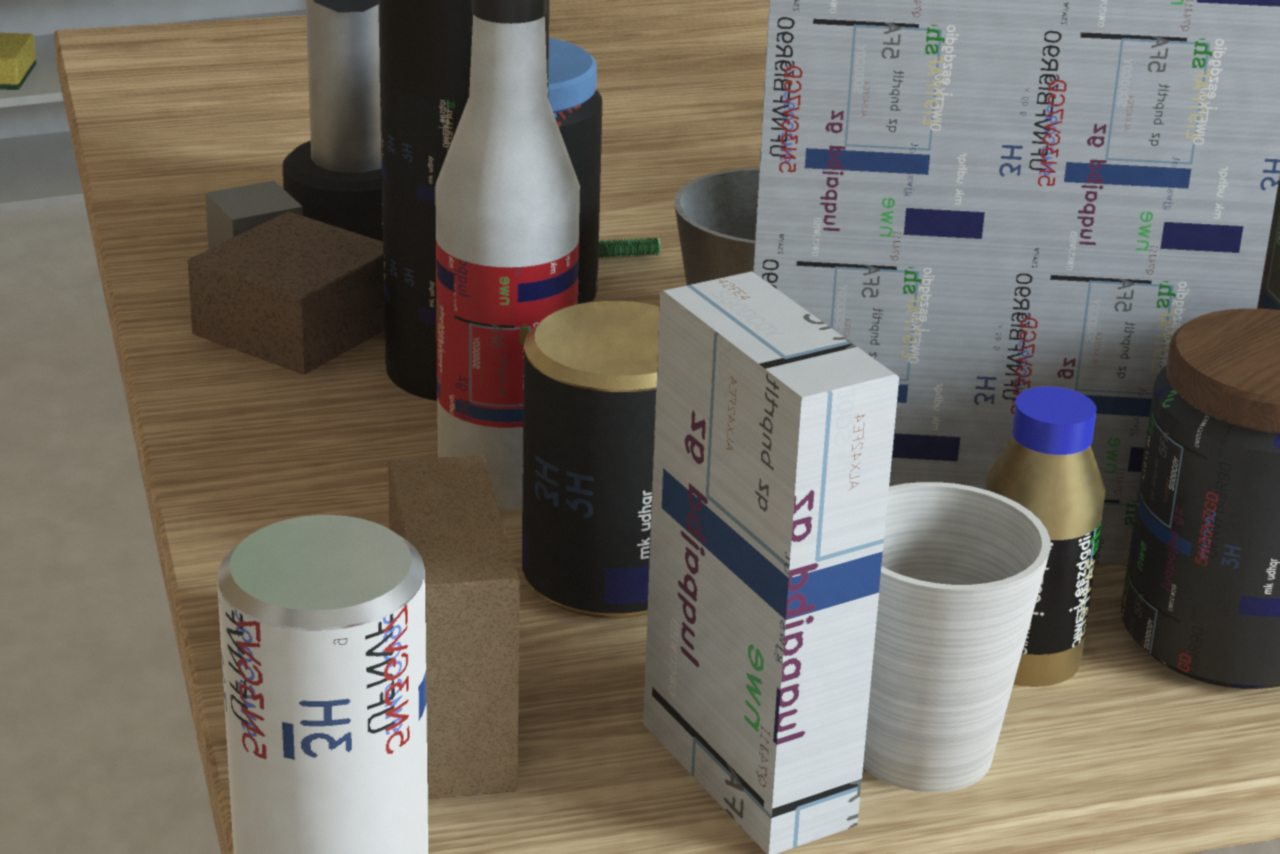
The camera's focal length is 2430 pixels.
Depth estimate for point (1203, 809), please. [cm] It's about 89.3 cm away.
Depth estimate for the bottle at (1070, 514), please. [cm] It's about 90.9 cm away.
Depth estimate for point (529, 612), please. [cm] It's about 98.0 cm away.
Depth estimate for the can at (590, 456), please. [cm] It's about 93.9 cm away.
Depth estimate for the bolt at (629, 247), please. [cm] It's about 127.3 cm away.
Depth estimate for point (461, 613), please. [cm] It's about 83.4 cm away.
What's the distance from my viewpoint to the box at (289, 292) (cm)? Somewhere near 113.9 cm.
